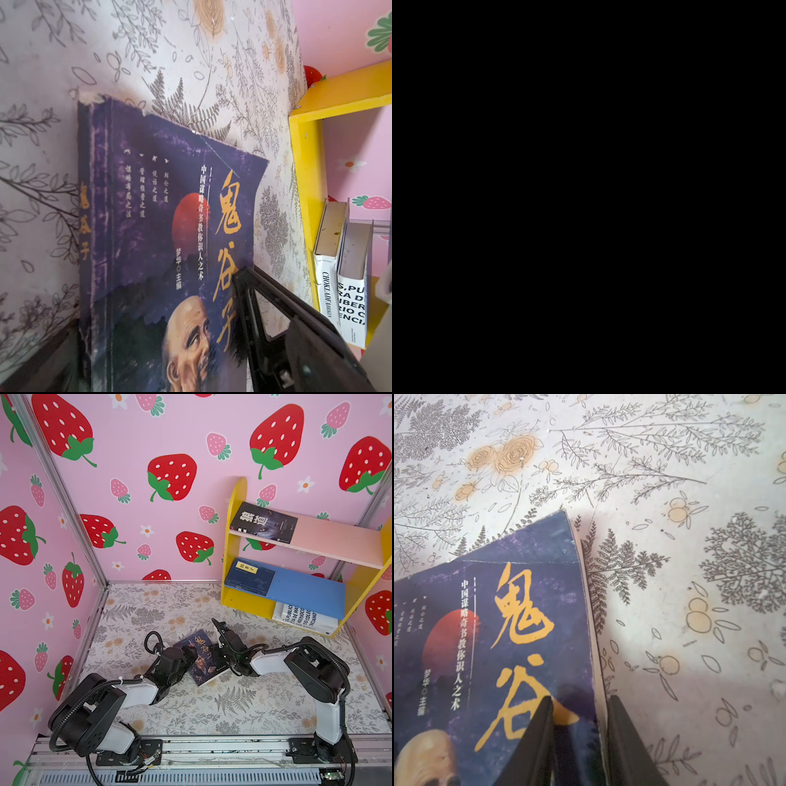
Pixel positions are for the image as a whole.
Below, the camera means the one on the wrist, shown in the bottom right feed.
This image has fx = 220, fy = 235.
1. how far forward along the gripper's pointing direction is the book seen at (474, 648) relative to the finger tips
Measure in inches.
Roughly 1.1 inches.
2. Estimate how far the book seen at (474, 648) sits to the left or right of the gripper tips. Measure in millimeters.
Left: 55 millimeters.
